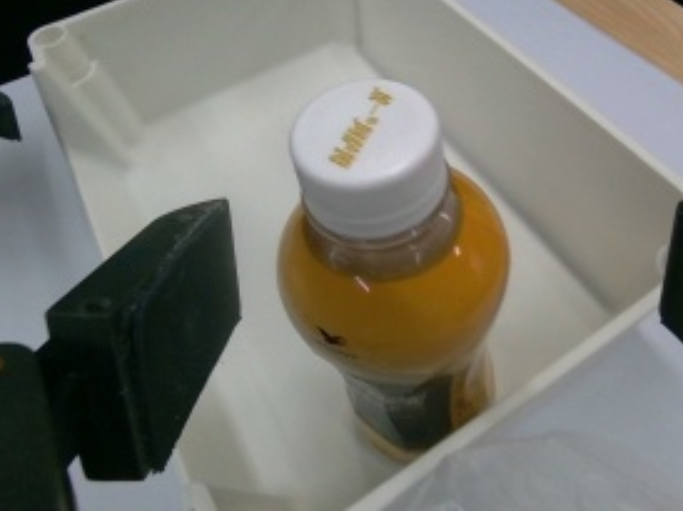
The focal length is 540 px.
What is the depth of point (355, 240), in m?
0.11
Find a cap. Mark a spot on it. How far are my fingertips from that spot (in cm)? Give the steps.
Where the fingertips would meet: pixel (463, 243), depth ≈ 11.2 cm
Cap: pixel (370, 143), depth ≈ 10.1 cm
Forward = object depth - fingertip depth = 10.1 - 11.2 = -1.1 cm
Right of the fingertips ≈ -1.8 cm
Down from the fingertips ≈ -1.9 cm
Total distance = √(forward² + right² + down²) = √((-1.1)² + (-1.8)² + (-1.9)²) = 2.8 cm
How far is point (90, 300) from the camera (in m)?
0.07
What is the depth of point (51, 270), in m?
0.29
